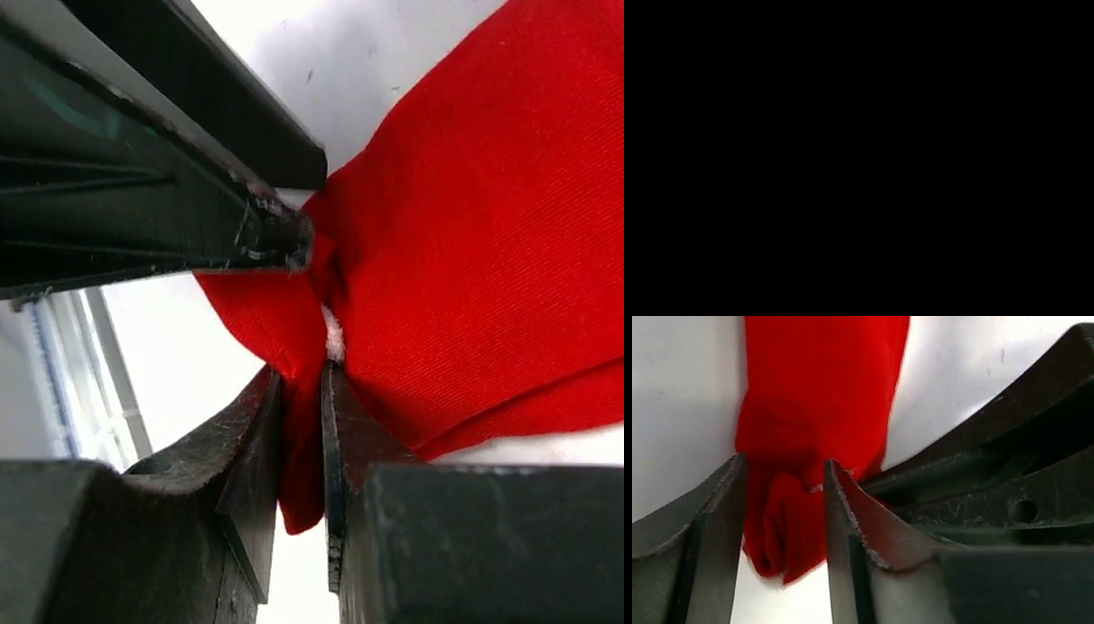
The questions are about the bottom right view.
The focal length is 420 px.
sideways offset the socks located at (814, 351) vs gripper
[inches] Answer in JSON. Positive means left. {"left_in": -0.4}
How much more must the gripper move forward for its fingers to be level with the socks located at (814, 351) (inches)? Answer in JSON. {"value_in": 1.5}
